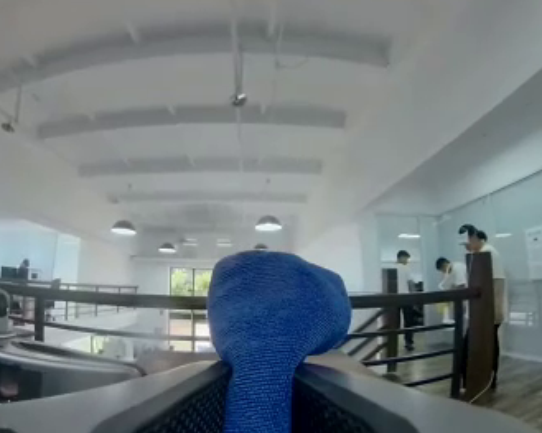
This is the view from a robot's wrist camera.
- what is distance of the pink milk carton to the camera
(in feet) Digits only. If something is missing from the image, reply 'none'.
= none
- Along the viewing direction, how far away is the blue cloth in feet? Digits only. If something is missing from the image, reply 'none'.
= 0.3
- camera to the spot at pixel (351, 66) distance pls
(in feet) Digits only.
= 8.9
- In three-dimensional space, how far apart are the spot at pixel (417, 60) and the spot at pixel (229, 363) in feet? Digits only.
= 9.6
